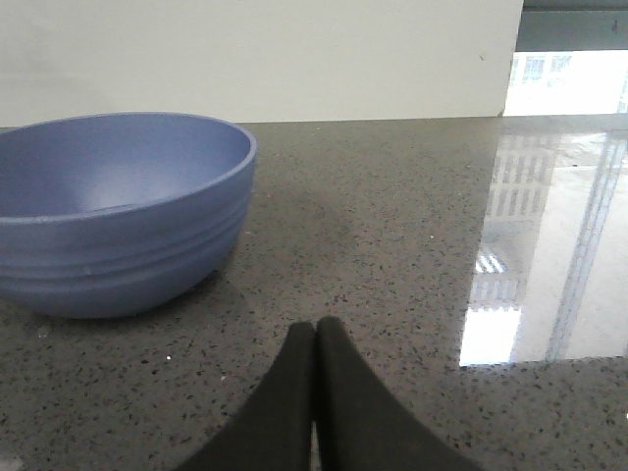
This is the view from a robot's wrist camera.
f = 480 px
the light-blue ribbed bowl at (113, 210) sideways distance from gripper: 3 in left
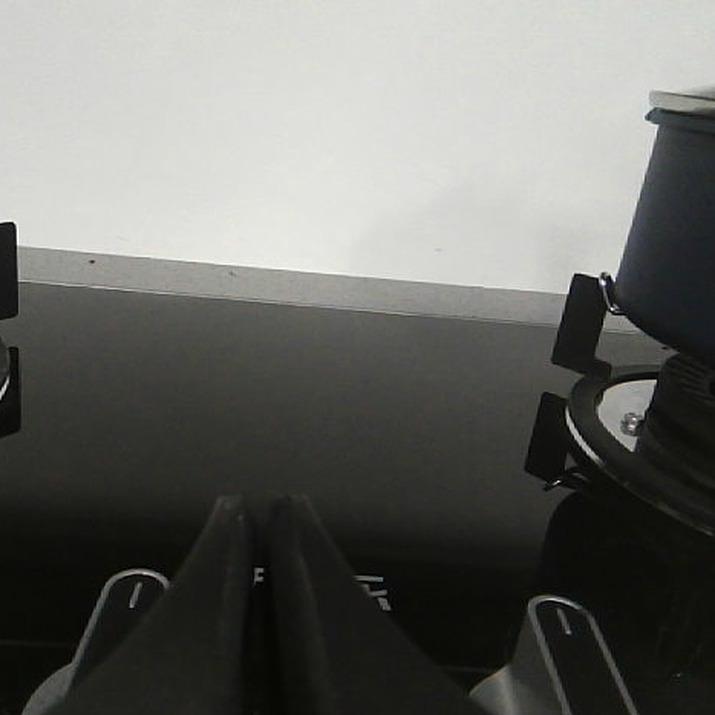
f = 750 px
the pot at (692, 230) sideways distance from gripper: 6 in right
